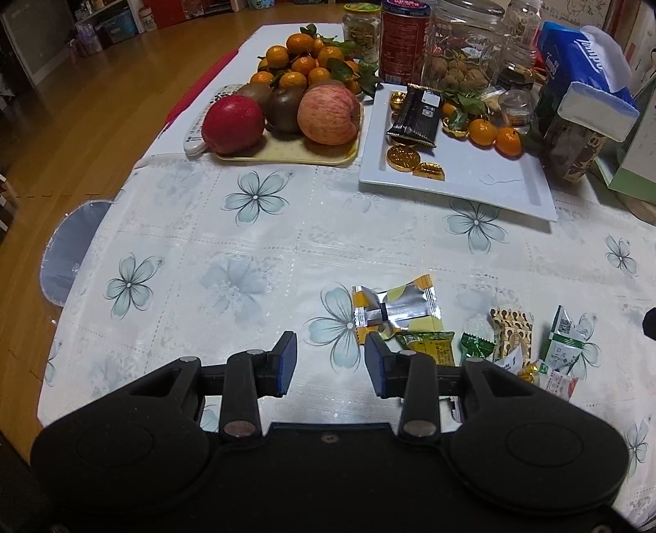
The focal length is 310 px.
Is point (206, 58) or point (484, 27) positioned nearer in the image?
point (484, 27)

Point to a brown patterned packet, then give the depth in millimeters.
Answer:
(512,328), 243 millimeters

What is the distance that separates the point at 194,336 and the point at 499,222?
14.10 inches

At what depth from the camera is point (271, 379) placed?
0.329 ft

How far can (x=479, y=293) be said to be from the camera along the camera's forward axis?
0.283 metres

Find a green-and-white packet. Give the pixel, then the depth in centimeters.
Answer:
[564, 340], 22.3 centimeters

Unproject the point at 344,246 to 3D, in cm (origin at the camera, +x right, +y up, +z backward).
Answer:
(1.4, 2.2, -31.1)

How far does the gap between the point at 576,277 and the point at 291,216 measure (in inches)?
13.87

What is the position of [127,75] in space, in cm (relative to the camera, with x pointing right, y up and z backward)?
(-129.9, 122.4, -132.9)

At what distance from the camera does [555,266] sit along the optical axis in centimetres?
29.2

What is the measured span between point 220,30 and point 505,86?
1.927m

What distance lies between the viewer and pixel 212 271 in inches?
12.01

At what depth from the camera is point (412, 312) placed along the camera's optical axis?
262 millimetres

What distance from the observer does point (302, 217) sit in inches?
12.93

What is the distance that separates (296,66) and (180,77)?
1.177 meters

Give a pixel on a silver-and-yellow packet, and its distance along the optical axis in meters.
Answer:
(395, 311), 0.262 meters

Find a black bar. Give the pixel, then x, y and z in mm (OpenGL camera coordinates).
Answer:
(416, 117), at (116, 204, -368)

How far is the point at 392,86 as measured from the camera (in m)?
0.426

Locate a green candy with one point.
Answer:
(475,342)

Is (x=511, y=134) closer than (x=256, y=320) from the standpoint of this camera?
No

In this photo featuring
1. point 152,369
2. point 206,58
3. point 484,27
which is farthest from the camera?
point 206,58

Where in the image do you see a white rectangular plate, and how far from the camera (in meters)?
(484, 180), 0.345 meters

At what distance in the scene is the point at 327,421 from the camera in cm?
23.7
